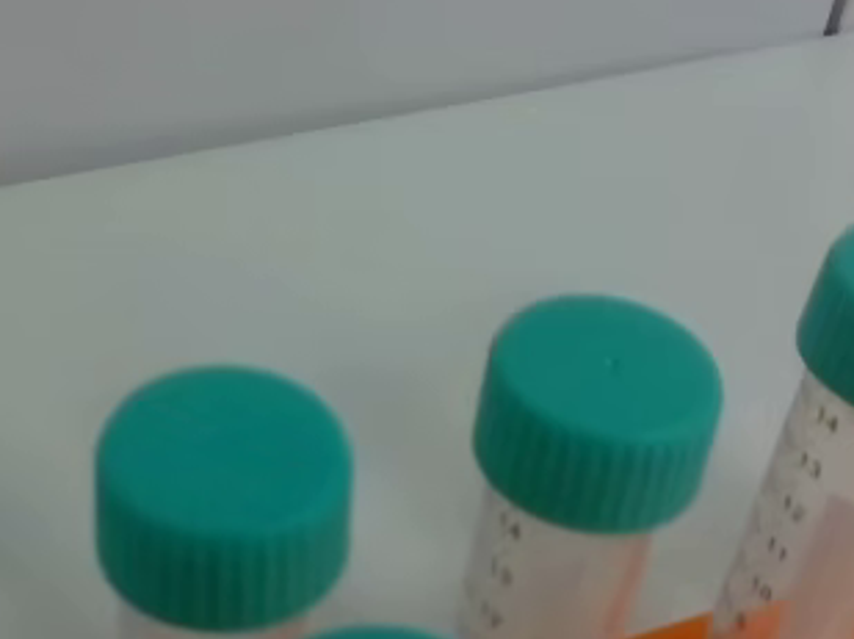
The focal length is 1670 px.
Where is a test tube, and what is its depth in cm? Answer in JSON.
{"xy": [601, 391], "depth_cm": 14.8}
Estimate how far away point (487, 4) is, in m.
0.407
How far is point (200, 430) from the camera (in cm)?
13.7
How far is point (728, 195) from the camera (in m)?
0.403
